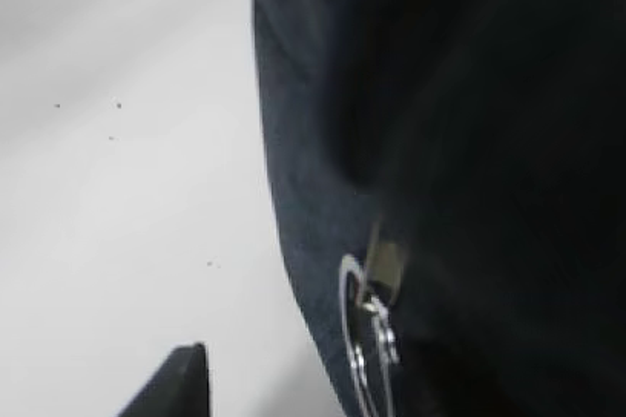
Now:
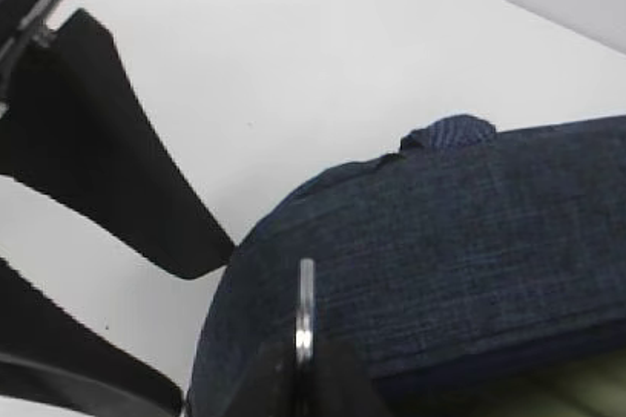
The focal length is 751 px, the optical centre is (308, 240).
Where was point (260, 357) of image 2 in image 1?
on the gripper
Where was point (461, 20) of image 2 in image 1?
out of view
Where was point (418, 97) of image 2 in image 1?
out of view
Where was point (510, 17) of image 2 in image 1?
out of view
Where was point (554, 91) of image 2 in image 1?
out of view
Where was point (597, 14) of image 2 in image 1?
out of view
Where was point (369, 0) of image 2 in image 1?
out of view
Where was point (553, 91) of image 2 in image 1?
out of view
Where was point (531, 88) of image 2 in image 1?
out of view
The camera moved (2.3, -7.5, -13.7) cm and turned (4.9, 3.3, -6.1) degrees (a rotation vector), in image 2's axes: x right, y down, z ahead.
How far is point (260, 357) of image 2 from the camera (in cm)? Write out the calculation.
Same point in image 1: it moves with the camera, so can't triangulate
Depth by eye ≈ 11.2 cm
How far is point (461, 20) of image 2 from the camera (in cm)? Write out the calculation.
Same point in image 1: out of view, so can't triangulate
Depth by eye ≈ 56.2 cm
